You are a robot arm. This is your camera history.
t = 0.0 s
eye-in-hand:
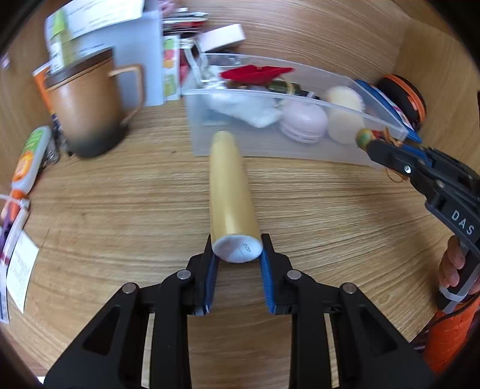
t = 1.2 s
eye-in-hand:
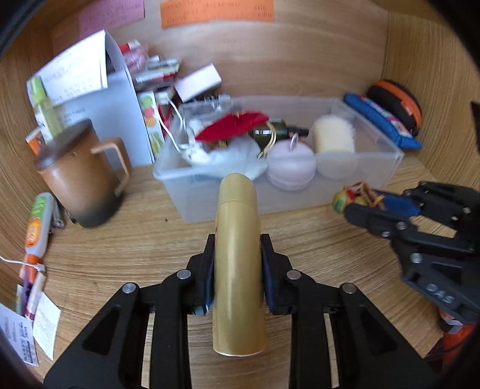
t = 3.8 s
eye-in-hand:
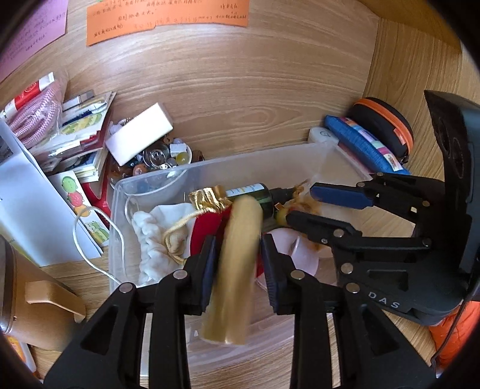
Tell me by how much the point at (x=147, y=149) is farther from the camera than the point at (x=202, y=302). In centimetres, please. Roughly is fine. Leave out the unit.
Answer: 12
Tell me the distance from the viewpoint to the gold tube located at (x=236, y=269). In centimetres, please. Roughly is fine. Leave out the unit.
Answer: 9
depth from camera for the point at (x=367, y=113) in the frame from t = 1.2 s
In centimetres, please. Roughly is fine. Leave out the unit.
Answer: 30
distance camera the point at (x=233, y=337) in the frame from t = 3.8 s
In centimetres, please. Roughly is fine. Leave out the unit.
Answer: 8
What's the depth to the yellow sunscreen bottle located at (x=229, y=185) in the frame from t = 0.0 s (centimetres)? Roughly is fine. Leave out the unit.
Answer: 11
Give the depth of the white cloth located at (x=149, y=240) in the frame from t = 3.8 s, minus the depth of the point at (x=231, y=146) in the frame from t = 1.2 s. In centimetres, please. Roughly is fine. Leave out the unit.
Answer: -7
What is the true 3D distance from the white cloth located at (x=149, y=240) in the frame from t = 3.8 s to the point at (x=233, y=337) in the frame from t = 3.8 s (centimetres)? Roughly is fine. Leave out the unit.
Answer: 9
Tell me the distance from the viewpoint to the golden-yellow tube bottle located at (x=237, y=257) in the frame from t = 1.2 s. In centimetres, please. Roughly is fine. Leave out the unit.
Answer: 8
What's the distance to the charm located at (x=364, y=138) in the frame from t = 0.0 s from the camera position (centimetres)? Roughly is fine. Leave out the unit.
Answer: 12
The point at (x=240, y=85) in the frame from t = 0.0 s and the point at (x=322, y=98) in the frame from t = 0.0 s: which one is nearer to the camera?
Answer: point at (x=240, y=85) in the frame from t = 0.0 s
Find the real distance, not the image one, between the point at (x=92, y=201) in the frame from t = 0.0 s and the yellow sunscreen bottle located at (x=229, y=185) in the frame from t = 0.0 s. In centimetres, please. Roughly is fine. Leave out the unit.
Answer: 14
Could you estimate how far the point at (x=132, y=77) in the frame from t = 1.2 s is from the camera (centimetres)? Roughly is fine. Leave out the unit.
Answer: 18
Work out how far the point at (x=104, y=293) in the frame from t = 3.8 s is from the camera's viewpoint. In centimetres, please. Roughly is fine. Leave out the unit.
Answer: 14
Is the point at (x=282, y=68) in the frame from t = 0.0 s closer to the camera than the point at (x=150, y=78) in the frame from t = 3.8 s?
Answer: Yes.
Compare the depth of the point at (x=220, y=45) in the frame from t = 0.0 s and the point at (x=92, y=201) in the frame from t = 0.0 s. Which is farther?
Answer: point at (x=220, y=45) in the frame from t = 0.0 s
